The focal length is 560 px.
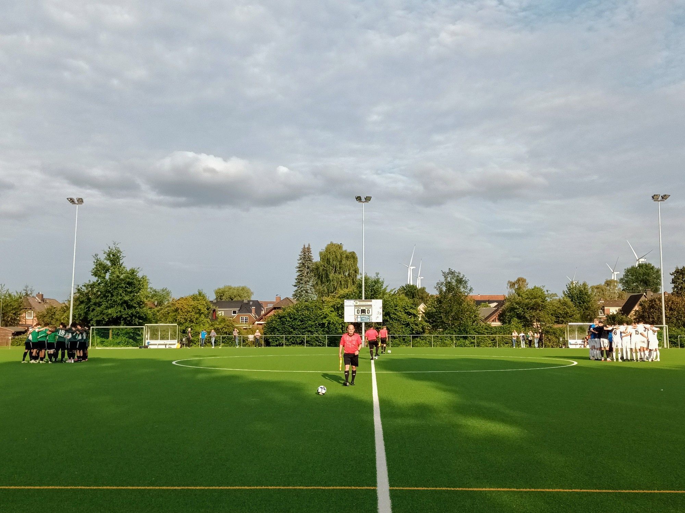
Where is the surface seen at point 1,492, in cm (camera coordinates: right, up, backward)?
(-364, -252, -600)

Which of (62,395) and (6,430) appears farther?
(62,395)

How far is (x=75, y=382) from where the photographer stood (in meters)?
17.2

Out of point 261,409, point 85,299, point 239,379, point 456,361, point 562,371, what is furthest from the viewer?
point 85,299

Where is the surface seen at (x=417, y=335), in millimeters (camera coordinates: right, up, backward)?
(7083, -7422, -52938)

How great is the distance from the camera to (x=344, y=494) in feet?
19.1

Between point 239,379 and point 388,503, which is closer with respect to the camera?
point 388,503

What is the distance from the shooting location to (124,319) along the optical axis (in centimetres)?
5509

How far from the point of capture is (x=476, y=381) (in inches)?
678

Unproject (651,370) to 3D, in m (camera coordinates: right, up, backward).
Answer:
(11.99, -4.41, -21.81)

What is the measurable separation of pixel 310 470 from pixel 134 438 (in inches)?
135

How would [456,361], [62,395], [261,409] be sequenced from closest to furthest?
[261,409], [62,395], [456,361]

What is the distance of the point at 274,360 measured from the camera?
28.4 metres

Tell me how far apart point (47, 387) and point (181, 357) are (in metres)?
16.1

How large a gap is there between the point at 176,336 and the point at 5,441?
41.6 meters

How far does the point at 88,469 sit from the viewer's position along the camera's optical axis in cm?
691

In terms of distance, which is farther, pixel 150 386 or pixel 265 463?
pixel 150 386

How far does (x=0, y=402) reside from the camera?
12930 mm

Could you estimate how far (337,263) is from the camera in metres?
76.8

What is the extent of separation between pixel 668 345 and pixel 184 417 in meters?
50.1

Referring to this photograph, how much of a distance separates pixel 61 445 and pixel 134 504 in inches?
136

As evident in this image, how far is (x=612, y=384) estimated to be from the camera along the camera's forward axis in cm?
1627

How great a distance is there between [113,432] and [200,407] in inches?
109
